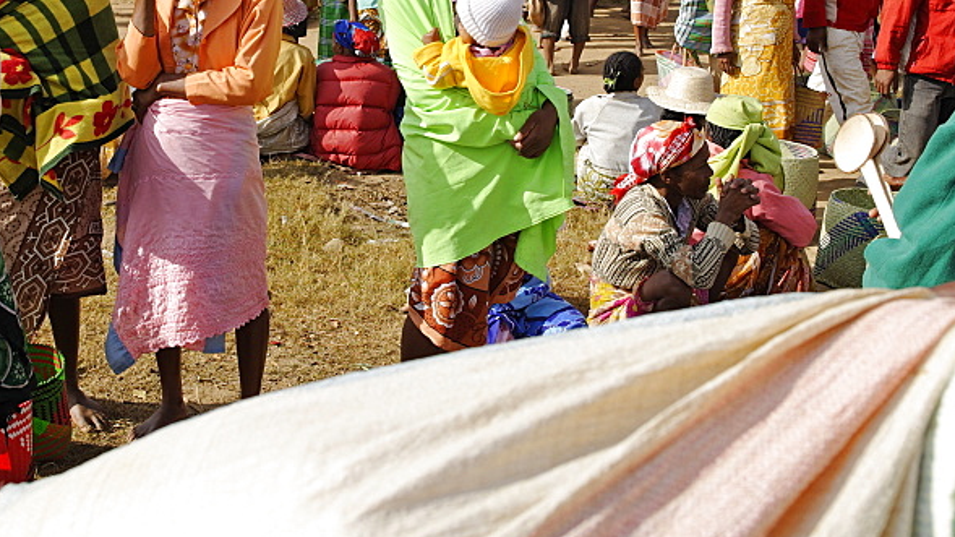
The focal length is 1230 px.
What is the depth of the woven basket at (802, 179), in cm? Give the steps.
Opposite edges: (800, 142), (806, 207)
True size ≈ 32.7 cm
Size in pixels = sqrt((806 - 800)^2 + (207 - 142)^2) = 65 px
Distance from the camera = focal length * true size / size in pixels = 1230 * 32.7 / 65 = 618.8 cm
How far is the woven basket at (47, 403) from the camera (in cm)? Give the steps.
Opposite edges: (48, 344), (53, 462)
True size ≈ 36.8 cm
Size in pixels = sqrt((53 - 48)^2 + (462 - 344)^2) = 118 px
Distance from the camera = focal length * true size / size in pixels = 1230 * 36.8 / 118 = 383.6 cm
